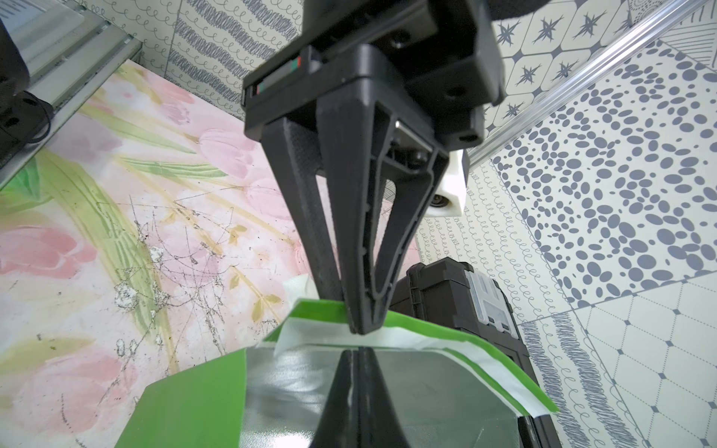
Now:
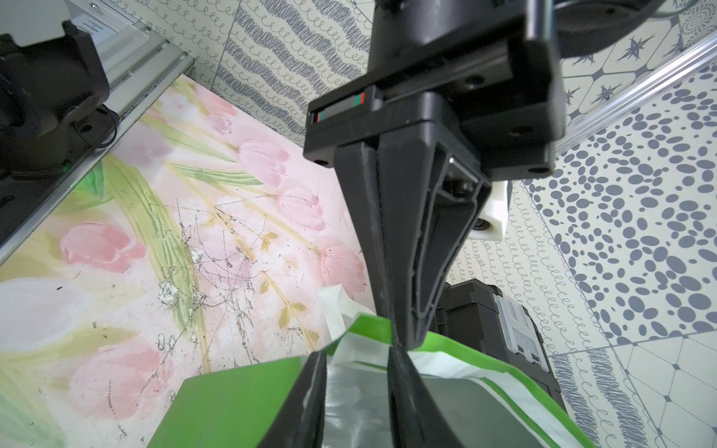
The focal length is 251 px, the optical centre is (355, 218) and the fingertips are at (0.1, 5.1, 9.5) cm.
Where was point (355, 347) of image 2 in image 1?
[302, 331]
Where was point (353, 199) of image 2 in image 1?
[283, 179]
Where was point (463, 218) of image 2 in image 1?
[420, 192]
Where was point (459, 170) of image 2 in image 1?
[409, 137]
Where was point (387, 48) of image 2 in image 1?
[322, 4]
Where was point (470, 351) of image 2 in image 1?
[428, 325]
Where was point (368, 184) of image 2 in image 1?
[293, 162]
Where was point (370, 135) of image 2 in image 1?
[307, 101]
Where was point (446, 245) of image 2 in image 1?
[403, 220]
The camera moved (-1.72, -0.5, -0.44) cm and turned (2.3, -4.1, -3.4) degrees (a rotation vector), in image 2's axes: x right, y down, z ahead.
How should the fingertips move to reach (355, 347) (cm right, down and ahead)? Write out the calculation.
Match in image 1: (302, 331)
Lens distortion: small
Without the rotation = (302, 331) rotated by (-2.3, 4.1, 3.4) degrees = (313, 339)
Disparity in x = 313 - 355 = -42 px
Pixels from centre = 313 - 355 = -42 px
Depth = (focal length * move right - pixels from centre * move ahead) / disparity = (251 * (-1.72) - (-42) * (-0.44)) / (-42) = (-431.72 - 18.48) / (-42) = -450.2 / (-42) = 10.7 cm
Right of the camera ≈ 0.0 cm
Down from the camera ≈ 5.1 cm
Offset = (right, down, depth) - fingertips = (0.0, 5.1, 10.7) - (0.1, 5.1, 9.5) = (-0.1, 0.0, 1.2) cm
Between the fingers? maybe
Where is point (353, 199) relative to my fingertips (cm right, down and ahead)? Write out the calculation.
Match in image 1: (283, 179)
Lens distortion: small
Without the rotation = (283, 179) rotated by (-2.3, 4.1, 3.4) degrees = (304, 186)
Disparity in x = 304 - 353 = -49 px
Pixels from centre = 304 - 355 = -51 px
Depth = (focal length * move right - pixels from centre * move ahead) / disparity = (251 * (-1.72) - (-51) * (-0.44)) / (-49) = (-431.72 - 22.44) / (-49) = -454.16 / (-49) = 9.3 cm
Right of the camera = (x - centre x) * depth / focal length = (353 - 355) * 9.3 / 251 = -0.1 cm
Down from the camera = (y - centre y) * depth / focal length = (199 - 218) * 9.3 / 251 = -0.7 cm
Offset = (right, down, depth) - fingertips = (-0.1, -0.7, 9.3) - (0.1, 5.1, 9.5) = (-0.2, -5.8, -0.2) cm
Between the fingers? no
